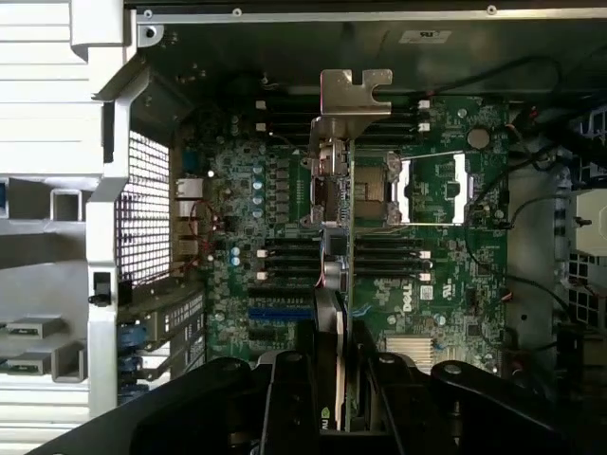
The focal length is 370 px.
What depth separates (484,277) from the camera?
348 mm

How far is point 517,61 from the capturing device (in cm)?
27.2

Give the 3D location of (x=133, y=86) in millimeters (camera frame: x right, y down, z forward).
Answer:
(-102, -87, 222)

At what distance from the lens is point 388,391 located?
0.090m

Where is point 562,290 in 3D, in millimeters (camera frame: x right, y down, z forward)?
(249, 56, 353)

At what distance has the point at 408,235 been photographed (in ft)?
1.146

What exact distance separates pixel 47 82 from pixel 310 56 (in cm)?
29.4

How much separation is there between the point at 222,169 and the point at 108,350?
0.198 metres

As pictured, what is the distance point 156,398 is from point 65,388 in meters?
0.388

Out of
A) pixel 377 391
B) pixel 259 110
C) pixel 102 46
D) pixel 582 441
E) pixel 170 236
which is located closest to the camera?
pixel 582 441

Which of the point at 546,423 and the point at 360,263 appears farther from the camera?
the point at 360,263

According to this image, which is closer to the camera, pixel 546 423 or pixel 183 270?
pixel 546 423

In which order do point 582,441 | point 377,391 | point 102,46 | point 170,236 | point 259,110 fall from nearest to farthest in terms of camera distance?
1. point 582,441
2. point 377,391
3. point 102,46
4. point 170,236
5. point 259,110

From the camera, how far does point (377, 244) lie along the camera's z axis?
1.144ft

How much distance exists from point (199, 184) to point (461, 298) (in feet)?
0.858

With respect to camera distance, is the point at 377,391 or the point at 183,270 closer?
the point at 377,391

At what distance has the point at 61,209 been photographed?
13.61 inches

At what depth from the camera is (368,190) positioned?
1.144 feet

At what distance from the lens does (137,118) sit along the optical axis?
0.245 meters

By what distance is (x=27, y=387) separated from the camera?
0.389m

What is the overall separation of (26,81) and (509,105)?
19.09 inches

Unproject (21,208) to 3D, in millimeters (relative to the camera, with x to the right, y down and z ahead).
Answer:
(-271, -23, 355)
